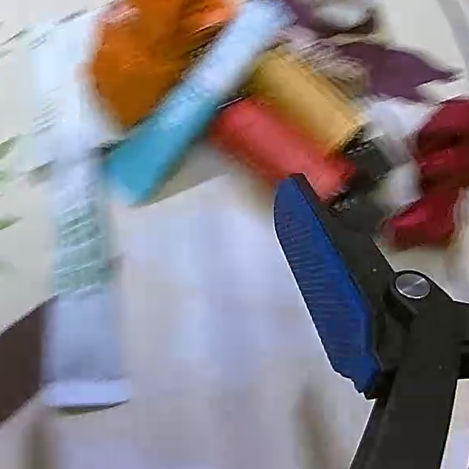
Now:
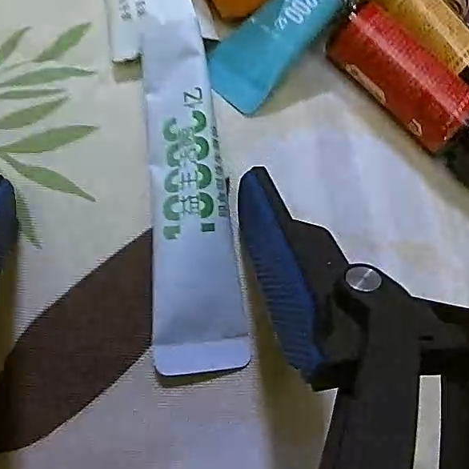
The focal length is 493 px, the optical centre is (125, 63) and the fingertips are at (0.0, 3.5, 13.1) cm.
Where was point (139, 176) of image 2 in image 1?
[49, 255]
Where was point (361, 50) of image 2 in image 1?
[243, 138]
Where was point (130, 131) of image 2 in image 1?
[45, 220]
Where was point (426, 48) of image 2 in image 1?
[304, 130]
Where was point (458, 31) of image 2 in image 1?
[338, 111]
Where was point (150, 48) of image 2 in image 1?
[60, 155]
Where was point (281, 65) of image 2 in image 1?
[162, 162]
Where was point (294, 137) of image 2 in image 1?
[177, 220]
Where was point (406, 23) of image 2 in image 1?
[285, 111]
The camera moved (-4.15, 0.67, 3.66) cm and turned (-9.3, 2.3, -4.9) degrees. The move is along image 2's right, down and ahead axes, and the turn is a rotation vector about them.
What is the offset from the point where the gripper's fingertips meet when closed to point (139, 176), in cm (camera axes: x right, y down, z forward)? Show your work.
Same point in image 1: (49, 255)
Lens distortion: large, but it mostly cancels out here
Without the rotation = (49, 255) rotated by (9.3, -2.3, 4.9) degrees = (20, 161)
Disparity in x = 20 - 139 = -119 px
Pixels from centre = 20 - 125 = -105 px
Depth = (focal length * move right - pixels from centre * move ahead) / disparity = (493 * (-4.15) - (-105) * 3.66) / (-119) = (-2045.95 - (-384.3)) / (-119) = -1661.65 / (-119) = 14.0 cm
Right of the camera = (x - centre x) * depth / focal length = (139 - 125) * 14.0 / 493 = 0.4 cm
Down from the camera = (y - centre y) * depth / focal length = (176 - 63) * 14.0 / 493 = 3.2 cm
From the fingertips = (right, down, depth) - fingertips = (0.4, 3.2, 14.0) - (0.0, 3.5, 13.1) = (0.4, -0.3, 0.9) cm
Between the fingers? maybe
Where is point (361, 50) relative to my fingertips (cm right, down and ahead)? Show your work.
Same point in image 1: (243, 138)
Lens distortion: too large to triangulate
Estimated depth ~ 14.0 cm
Right of the camera ~ 7.3 cm
Down from the camera ~ -0.4 cm
From the fingertips = (right, down, depth) - fingertips = (7.3, -0.4, 14.0) - (0.0, 3.5, 13.1) = (7.3, -3.9, 0.9) cm
Between the fingers? no
